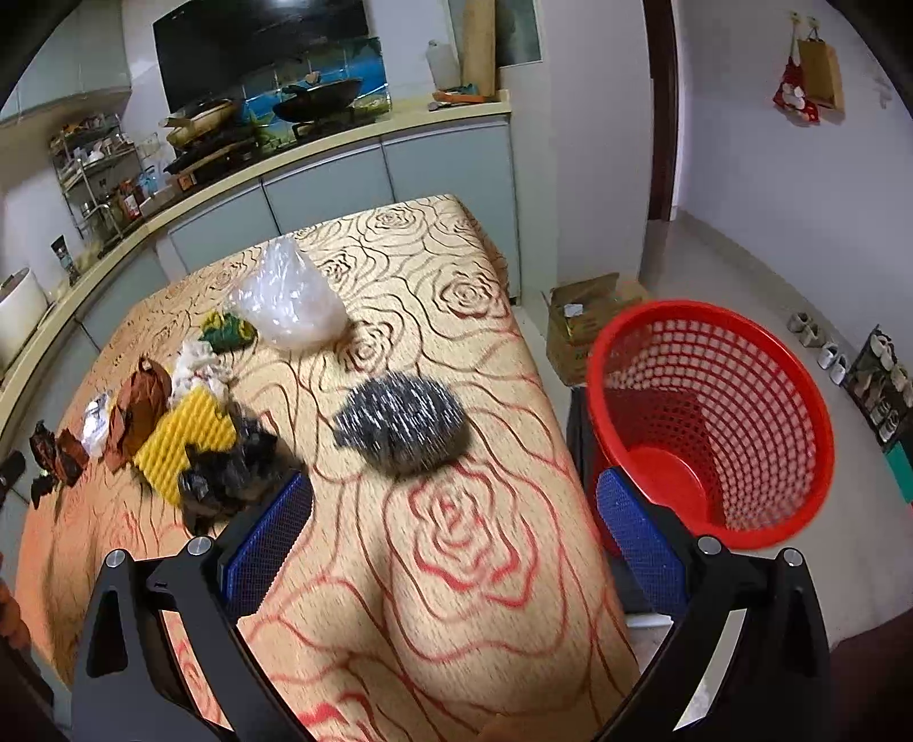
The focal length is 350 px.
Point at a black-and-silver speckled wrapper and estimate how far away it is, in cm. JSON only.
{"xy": [403, 422], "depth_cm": 15.6}
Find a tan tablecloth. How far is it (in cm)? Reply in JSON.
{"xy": [456, 274], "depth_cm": 30.6}
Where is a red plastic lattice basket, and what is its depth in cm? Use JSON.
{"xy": [742, 411], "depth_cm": 24.7}
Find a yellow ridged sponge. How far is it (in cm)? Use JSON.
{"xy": [189, 434], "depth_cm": 17.8}
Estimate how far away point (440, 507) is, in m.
0.163
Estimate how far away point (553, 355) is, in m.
1.089
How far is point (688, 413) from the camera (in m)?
0.304
